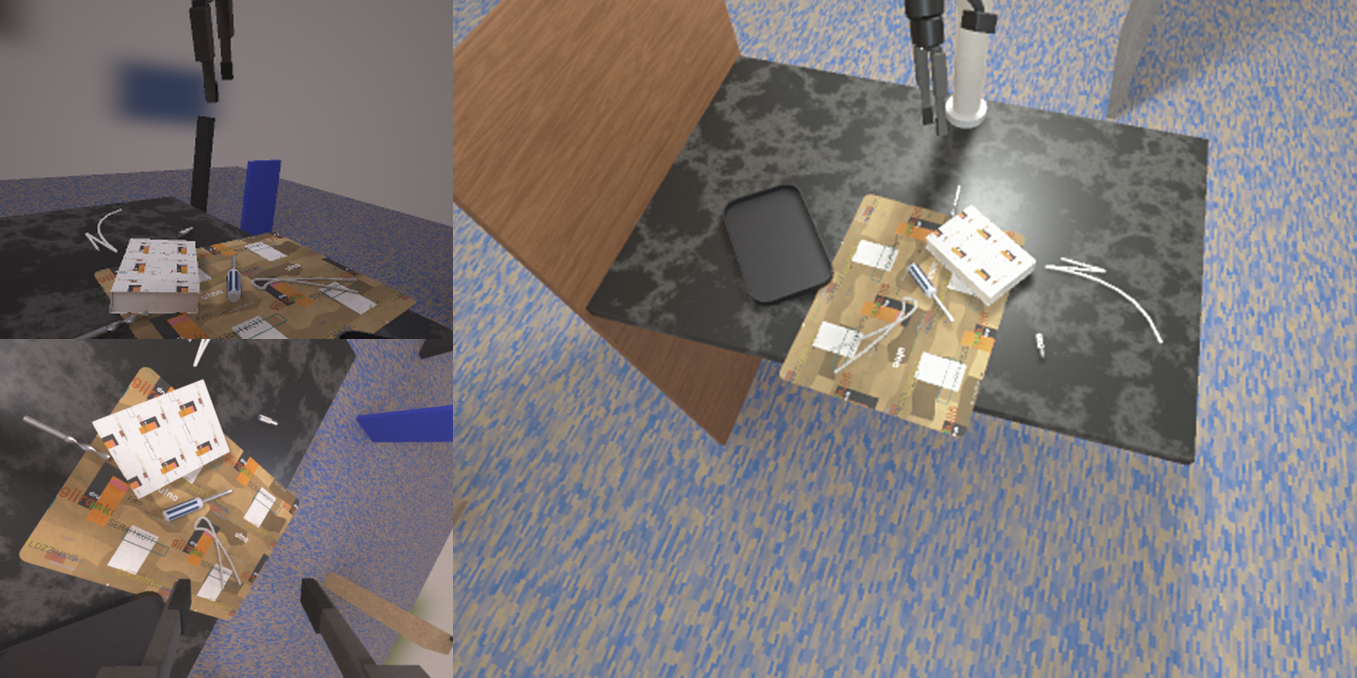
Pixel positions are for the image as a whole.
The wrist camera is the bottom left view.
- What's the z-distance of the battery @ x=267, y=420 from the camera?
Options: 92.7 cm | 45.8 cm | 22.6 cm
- 45.8 cm
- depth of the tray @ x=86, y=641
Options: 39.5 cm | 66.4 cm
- 39.5 cm
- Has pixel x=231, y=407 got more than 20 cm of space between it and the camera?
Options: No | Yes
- Yes
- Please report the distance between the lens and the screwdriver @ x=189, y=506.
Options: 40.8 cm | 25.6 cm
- 40.8 cm
